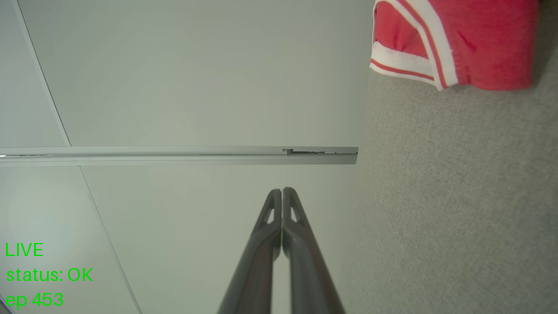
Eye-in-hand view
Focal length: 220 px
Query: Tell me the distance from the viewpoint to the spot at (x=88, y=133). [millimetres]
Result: around 757 mm
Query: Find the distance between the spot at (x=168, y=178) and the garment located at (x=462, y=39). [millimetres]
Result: around 881 mm
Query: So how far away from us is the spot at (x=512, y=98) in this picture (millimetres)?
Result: around 122 mm
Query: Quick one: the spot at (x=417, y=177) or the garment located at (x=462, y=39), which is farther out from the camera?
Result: the spot at (x=417, y=177)
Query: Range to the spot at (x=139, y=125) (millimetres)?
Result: around 741 mm
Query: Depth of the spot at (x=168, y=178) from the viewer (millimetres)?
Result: around 822 mm
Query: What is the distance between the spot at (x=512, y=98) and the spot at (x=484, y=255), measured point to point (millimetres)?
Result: around 102 mm
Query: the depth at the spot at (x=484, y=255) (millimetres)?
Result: around 137 mm
